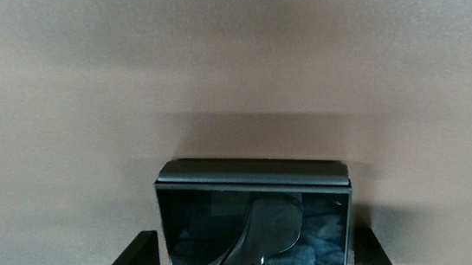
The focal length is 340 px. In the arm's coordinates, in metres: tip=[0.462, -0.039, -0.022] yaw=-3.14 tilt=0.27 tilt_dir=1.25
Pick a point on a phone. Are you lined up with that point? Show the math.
Phone: pixel (253, 238)
Going straight down, the gripper lands at: (257, 235)
Gap right in the image ≈ 0.003 m
Gap up in the image ≈ 0.024 m
Image right, in the arm's axes = (cos(yaw), sin(yaw)) = (cos(-3.14), sin(-3.14)) = (-1.000, -0.002)
Image up, in the arm's axes = (-sin(yaw), cos(yaw)) = (0.002, -1.000)
Move = gap right · image right + gap up · image up = 0.003 · (-1.000, -0.002) + 0.024 · (0.002, -1.000) = (-0.003, -0.024) m
Goal = tip + move = (0.462, -0.039) + (-0.003, -0.024) = (0.459, -0.063) m
Distance to move = √((-0.003)² + (-0.024)²) = 0.024 m
Lined up (within 0.02 m)? 0.024 ≥ 0.02, so no
